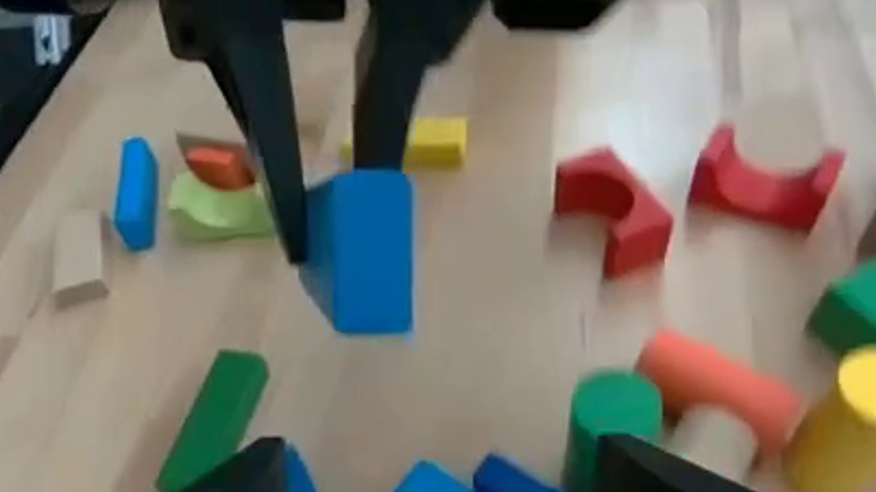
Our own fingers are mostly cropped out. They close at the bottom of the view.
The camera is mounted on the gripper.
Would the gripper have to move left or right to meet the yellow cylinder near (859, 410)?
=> The answer is right.
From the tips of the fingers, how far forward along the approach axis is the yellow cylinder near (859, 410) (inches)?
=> 4.6in in the pointing direction.
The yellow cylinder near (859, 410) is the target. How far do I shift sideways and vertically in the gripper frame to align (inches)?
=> Move the gripper 6.0in right and 1.7in down.
